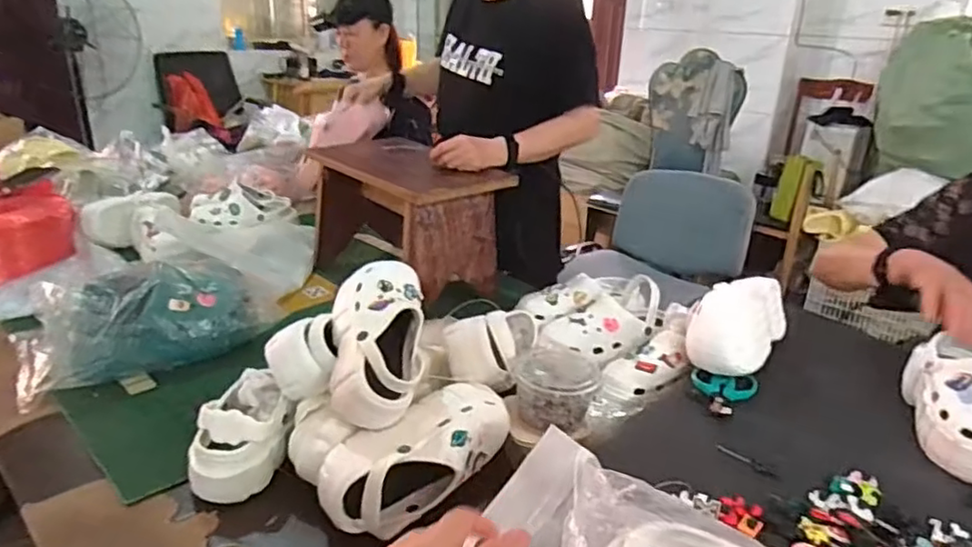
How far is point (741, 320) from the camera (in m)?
0.88
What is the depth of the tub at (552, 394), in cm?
84.1
